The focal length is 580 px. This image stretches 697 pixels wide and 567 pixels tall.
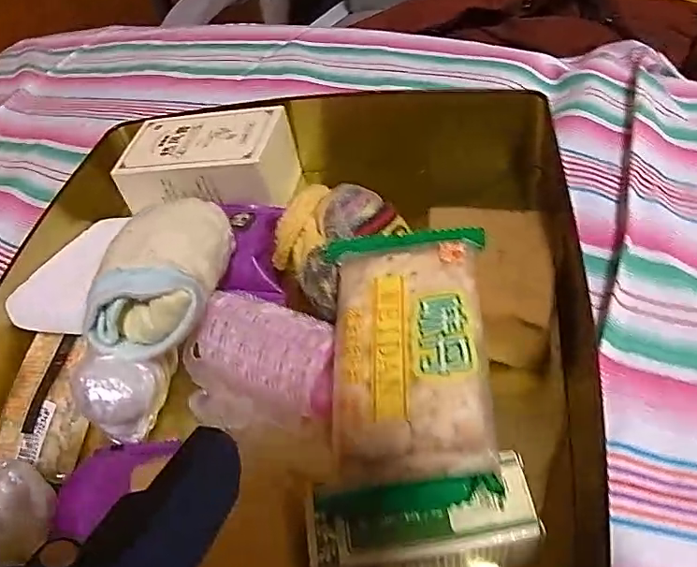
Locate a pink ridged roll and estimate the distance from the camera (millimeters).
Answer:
(270, 356), 223 millimeters

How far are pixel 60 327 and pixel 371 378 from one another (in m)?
0.17

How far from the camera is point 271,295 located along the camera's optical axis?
276 millimetres

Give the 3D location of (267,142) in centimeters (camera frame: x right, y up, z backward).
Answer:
(-4.5, 7.4, -30.1)

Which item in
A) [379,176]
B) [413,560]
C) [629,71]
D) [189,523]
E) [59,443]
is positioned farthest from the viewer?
[629,71]

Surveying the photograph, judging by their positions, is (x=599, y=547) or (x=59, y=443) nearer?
(x=599, y=547)

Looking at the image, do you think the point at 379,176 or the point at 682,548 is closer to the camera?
the point at 682,548

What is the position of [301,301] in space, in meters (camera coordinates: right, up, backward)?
(-0.022, -0.008, -0.266)

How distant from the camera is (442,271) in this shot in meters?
0.21

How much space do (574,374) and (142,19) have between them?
1.30 m

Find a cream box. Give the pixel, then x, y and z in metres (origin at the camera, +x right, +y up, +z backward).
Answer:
(210,159), at (-0.076, 0.064, -0.299)

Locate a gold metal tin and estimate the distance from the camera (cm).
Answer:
(443, 131), 31.8 cm

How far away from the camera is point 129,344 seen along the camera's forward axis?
0.23 m

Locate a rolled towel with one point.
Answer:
[158,281]

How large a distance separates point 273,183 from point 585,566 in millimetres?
240

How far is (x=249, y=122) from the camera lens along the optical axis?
0.32m

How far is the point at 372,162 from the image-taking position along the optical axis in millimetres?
344

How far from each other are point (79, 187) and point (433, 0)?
0.55m

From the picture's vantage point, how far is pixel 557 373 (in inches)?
9.18

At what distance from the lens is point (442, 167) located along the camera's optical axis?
1.096 ft

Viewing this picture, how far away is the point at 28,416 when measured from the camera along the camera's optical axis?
0.24 meters
